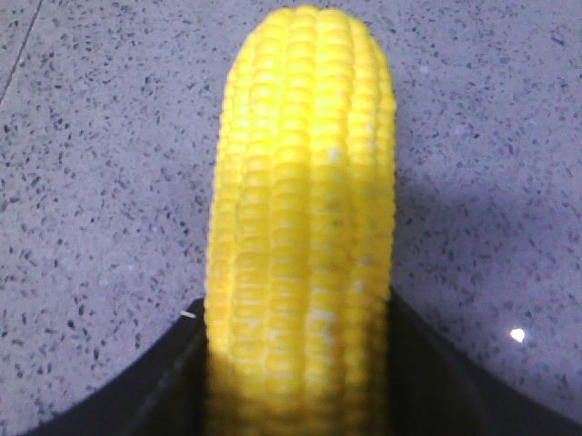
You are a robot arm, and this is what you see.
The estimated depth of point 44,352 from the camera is 13 cm.
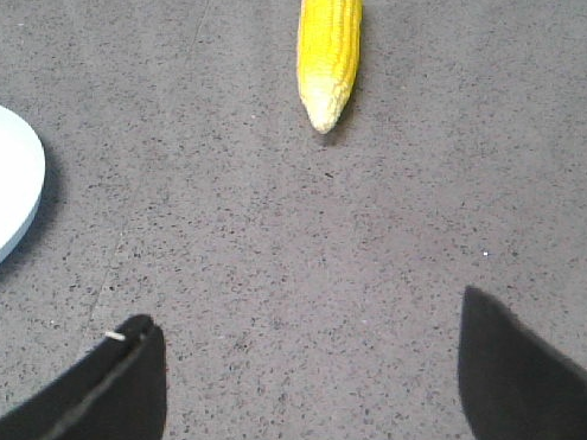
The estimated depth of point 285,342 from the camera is 31 cm.
